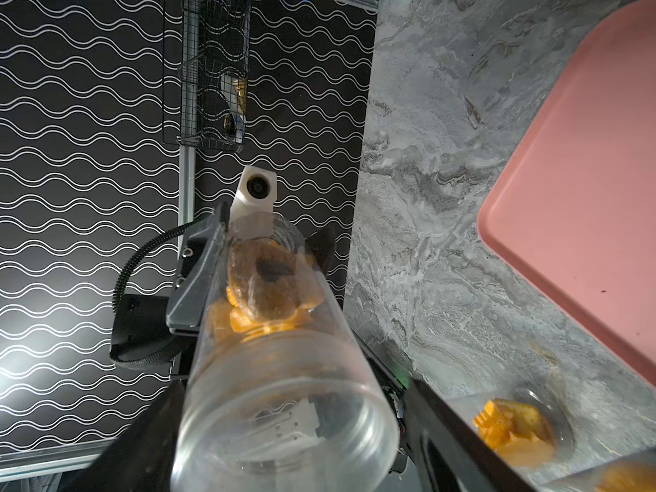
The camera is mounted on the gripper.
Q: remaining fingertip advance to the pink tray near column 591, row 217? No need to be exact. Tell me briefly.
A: About 0.17 m along the axis.
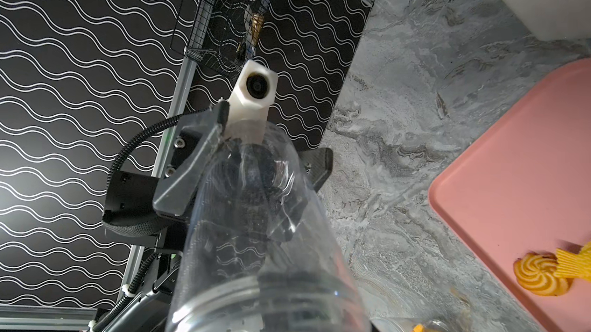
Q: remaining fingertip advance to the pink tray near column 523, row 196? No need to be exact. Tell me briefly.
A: About 0.19 m along the axis.
